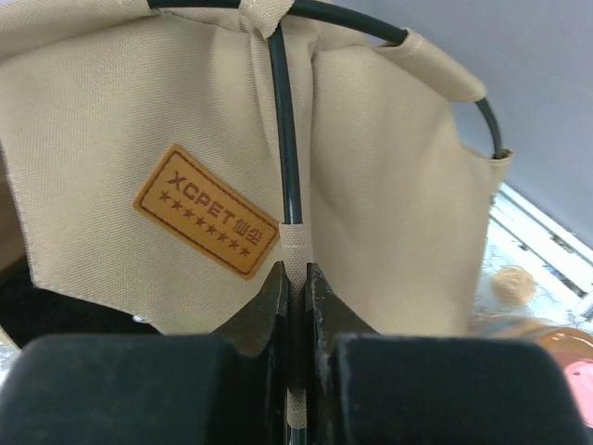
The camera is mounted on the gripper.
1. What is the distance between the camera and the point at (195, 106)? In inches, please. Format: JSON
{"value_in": 5.5}
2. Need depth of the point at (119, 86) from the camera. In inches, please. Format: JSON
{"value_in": 5.1}
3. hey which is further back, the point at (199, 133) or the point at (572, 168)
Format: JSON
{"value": "point at (572, 168)"}
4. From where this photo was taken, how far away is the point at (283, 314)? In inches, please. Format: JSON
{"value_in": 4.1}
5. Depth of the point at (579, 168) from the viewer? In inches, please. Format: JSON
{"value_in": 12.2}
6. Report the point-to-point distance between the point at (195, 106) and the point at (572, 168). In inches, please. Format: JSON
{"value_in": 13.1}
